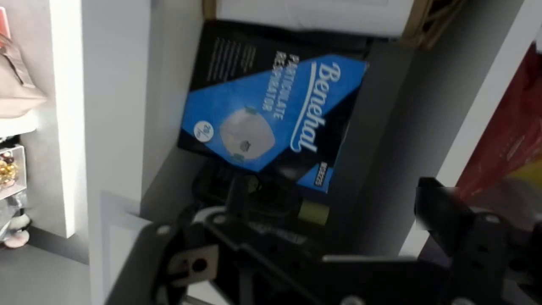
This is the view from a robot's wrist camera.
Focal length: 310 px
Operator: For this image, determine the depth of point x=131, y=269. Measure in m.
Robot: Around 0.089 m
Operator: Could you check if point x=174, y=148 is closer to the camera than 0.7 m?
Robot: Yes
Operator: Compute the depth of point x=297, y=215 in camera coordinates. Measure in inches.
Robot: Around 15.7 in
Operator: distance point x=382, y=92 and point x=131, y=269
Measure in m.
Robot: Around 0.435 m
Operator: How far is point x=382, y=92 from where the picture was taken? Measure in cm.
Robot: Around 45.5 cm
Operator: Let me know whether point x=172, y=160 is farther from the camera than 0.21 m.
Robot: Yes
